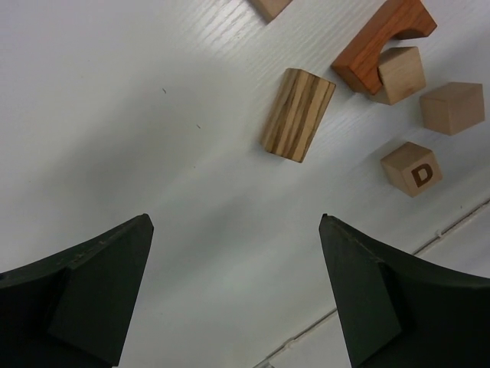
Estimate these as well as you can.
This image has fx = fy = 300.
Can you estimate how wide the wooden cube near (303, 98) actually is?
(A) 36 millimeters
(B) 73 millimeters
(A)
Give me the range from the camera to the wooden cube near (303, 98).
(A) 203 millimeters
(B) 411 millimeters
(A)
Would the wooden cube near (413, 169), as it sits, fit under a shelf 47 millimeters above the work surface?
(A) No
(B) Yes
(B)
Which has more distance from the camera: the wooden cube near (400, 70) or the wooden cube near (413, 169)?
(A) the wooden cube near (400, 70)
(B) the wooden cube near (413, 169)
(B)
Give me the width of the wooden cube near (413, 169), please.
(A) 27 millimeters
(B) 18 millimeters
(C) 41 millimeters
(C)
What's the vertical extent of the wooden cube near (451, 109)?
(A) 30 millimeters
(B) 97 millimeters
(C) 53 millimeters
(A)
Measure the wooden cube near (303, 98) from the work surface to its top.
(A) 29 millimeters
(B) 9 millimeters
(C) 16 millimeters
(A)
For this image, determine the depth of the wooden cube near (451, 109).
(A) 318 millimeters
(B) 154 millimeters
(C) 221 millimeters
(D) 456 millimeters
(C)
